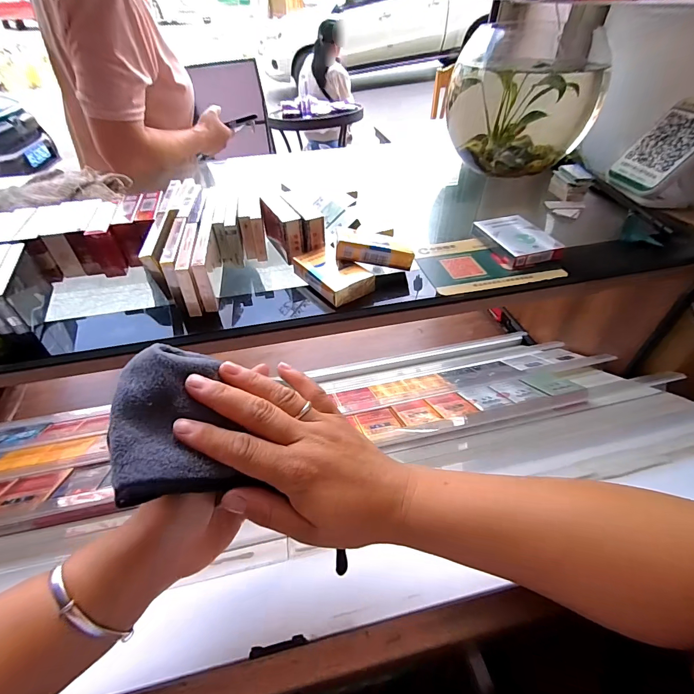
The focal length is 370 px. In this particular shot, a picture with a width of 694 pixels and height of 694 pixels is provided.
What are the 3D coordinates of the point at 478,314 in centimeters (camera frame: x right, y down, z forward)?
(34.9, -8.5, 99.8)

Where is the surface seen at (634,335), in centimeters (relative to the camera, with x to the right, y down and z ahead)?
(46.4, -1.8, 60.7)

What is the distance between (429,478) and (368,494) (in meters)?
0.045

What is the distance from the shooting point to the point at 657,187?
0.564m

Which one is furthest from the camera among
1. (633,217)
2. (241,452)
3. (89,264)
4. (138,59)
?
(138,59)

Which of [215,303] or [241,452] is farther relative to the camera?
[215,303]

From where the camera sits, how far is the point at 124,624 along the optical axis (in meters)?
0.209

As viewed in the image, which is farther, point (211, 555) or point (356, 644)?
point (211, 555)

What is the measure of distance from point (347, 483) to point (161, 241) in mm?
324

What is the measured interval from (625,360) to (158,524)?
2.355 feet

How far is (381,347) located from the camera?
3.116 ft

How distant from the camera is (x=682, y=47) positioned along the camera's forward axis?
60.1 cm

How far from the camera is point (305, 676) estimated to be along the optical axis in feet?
0.672

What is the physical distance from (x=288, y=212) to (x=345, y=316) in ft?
0.461

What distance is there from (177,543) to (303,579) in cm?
14.2

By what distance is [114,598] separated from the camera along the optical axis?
0.199m

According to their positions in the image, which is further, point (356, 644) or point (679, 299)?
point (679, 299)

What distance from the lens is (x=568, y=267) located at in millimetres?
728

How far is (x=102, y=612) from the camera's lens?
0.642ft

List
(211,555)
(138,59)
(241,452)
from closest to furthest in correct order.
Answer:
(241,452) < (211,555) < (138,59)

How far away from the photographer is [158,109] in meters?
0.728

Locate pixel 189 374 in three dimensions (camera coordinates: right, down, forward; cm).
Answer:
(-9.9, 1.8, 22.9)

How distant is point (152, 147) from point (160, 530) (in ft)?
2.361
